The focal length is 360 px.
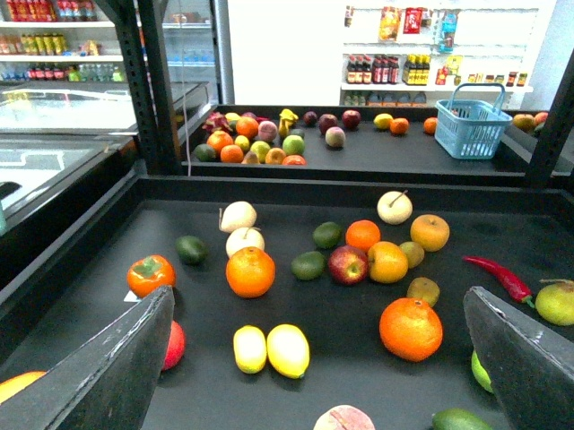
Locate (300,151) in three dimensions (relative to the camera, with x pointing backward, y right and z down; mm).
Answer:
(-1349, 49, -254)

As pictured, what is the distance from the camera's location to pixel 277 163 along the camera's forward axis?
1.250 meters

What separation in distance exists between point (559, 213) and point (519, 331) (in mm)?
1076

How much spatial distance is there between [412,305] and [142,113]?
0.819 metres

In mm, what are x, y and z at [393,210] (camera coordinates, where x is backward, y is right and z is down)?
(-909, 271, -23)

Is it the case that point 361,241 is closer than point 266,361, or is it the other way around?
point 266,361

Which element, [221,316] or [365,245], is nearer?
[221,316]

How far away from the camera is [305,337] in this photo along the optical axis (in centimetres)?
62.5

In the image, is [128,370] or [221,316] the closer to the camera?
[128,370]

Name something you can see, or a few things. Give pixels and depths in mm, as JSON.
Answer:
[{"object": "lemon", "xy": [287, 348], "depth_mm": 550}, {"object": "orange", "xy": [250, 270], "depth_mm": 675}]

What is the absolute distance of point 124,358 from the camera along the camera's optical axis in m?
0.075

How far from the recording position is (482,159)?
50.79 inches

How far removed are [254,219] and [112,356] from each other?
32.53 inches

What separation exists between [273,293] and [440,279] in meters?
0.349

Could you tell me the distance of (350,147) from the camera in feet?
4.657

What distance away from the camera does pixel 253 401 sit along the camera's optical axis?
1.732 ft

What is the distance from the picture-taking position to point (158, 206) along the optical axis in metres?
1.037

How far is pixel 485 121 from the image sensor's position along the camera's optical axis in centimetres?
121.1
